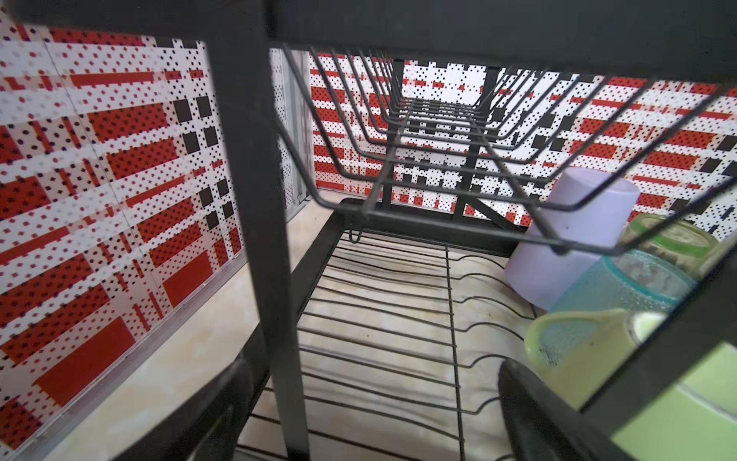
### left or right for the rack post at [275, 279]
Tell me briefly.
Relative to the end effector, the rack post at [275, 279] falls on the left.

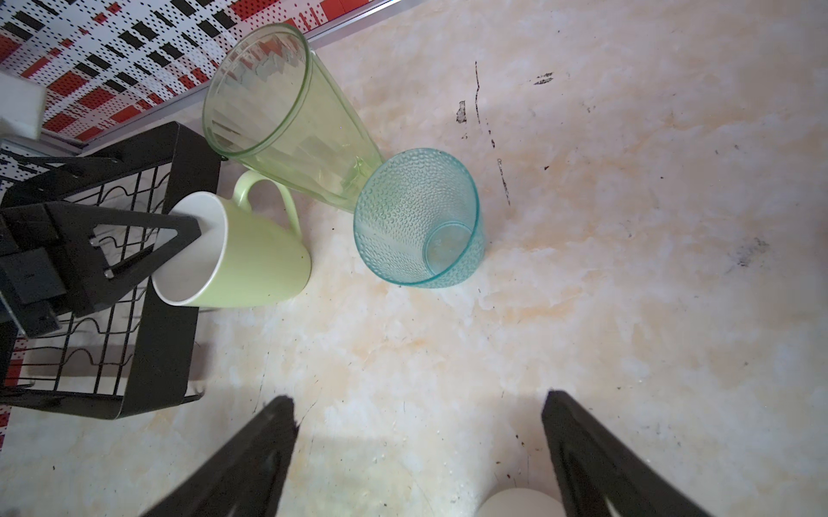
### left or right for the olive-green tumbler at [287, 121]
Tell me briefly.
Relative to the end effector, the olive-green tumbler at [287, 121] falls on the left.

